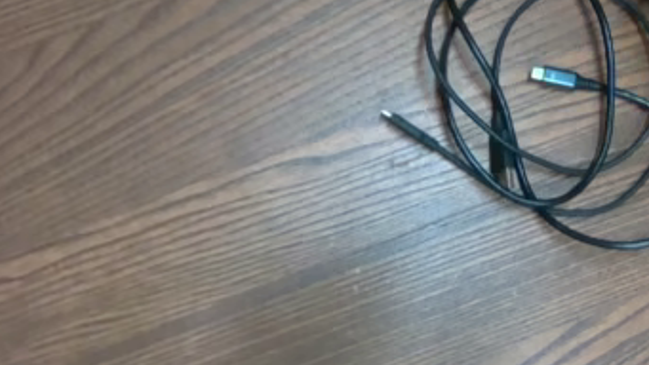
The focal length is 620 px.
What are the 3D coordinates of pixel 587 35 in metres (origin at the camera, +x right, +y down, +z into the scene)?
(0.169, -0.095, 0.385)

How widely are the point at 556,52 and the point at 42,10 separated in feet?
1.069

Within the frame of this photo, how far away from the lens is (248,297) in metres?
0.381

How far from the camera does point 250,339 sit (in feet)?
1.239

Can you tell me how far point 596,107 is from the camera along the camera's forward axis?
0.379 meters

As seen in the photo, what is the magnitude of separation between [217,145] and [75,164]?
0.088 meters

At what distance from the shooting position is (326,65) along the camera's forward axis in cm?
39.6

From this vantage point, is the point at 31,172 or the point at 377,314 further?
the point at 31,172

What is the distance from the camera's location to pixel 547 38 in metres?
0.387

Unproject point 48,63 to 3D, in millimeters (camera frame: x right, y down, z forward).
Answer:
(-170, -74, 410)

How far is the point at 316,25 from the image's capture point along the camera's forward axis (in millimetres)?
399

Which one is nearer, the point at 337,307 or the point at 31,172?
the point at 337,307

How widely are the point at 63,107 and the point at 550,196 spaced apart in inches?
12.12

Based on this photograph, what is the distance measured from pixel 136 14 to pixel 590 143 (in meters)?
0.298

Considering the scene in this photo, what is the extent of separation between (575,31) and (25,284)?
0.376 m

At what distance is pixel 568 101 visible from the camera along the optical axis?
14.98 inches

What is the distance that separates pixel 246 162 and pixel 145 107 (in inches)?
2.83

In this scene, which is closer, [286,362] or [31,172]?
[286,362]

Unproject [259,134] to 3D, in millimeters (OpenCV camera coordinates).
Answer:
(-39, -30, 393)

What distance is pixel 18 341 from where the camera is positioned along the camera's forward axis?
38.9cm

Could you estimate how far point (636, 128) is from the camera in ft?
1.231
